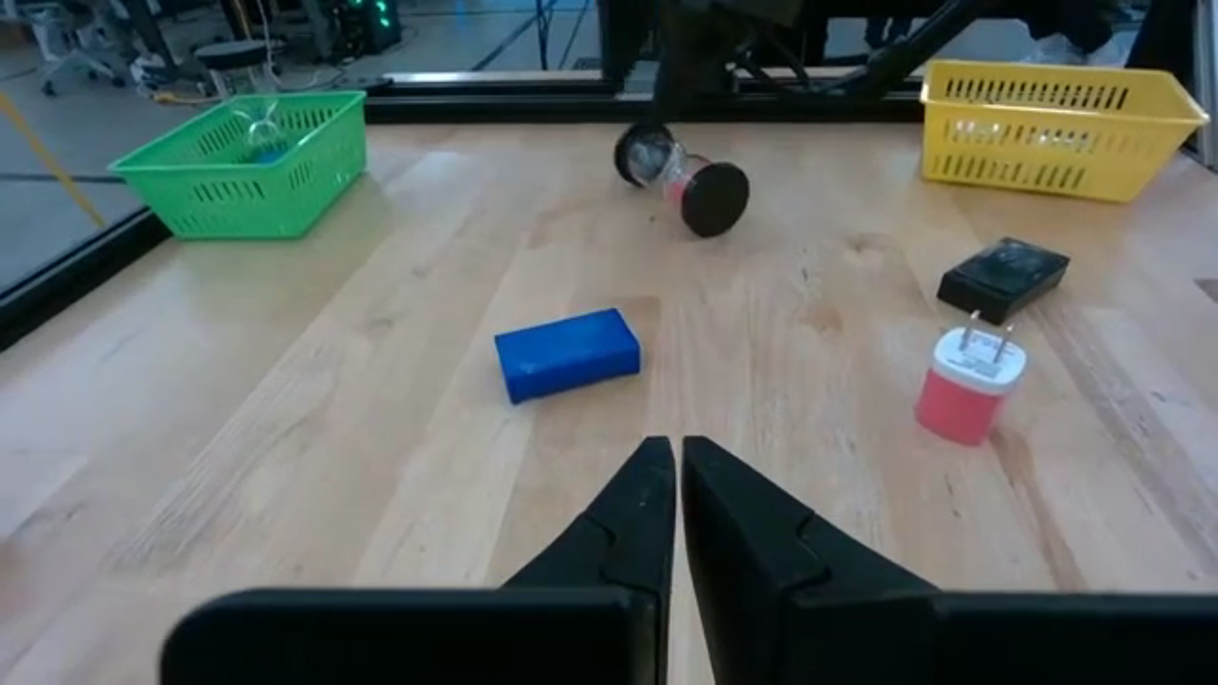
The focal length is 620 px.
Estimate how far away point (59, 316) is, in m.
0.353
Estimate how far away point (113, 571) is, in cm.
21.8
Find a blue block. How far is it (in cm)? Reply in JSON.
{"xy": [568, 356], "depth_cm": 27.6}
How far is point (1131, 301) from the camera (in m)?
0.314
